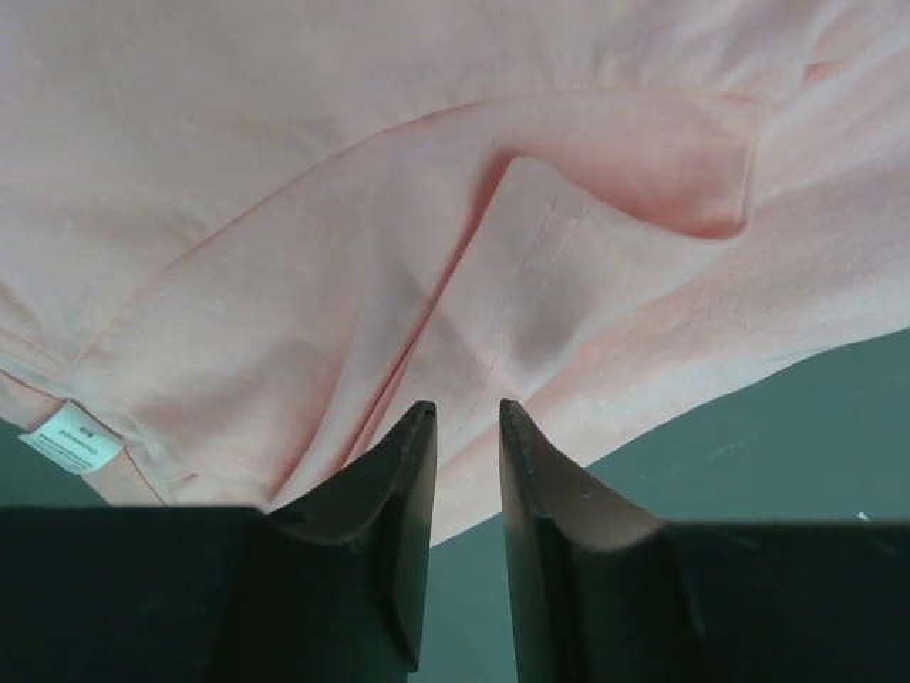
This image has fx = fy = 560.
[request] Would shoving the white care label at (68, 437) rightward bring it closer to the middle of the picture?
(A) yes (B) no
[reply] A
[request] If this image were projected onto a see-through screen, is the white care label at (68, 437) on the right or left for viewers behind the screen?
(A) right (B) left
[reply] A
